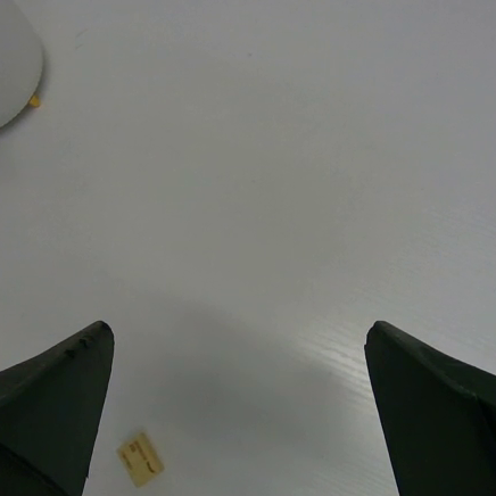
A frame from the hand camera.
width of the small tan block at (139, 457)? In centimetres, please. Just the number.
2.4
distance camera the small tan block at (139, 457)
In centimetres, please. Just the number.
33.0
